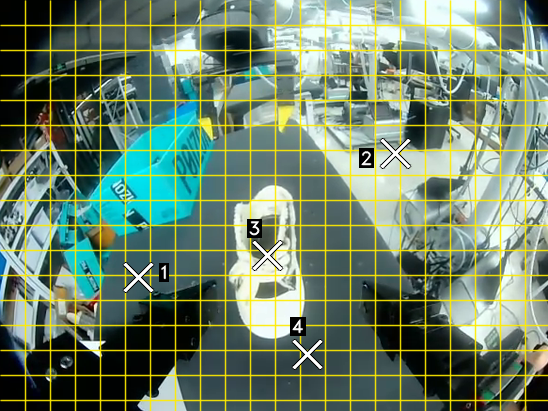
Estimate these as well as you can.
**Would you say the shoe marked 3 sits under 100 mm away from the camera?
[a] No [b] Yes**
[a] No

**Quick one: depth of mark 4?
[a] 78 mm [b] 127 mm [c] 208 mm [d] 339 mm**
[c] 208 mm

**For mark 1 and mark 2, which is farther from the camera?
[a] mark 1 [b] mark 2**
[b] mark 2

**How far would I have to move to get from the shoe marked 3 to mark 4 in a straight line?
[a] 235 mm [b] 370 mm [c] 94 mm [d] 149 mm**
[d] 149 mm

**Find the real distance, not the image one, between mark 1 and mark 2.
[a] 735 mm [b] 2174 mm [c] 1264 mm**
[b] 2174 mm

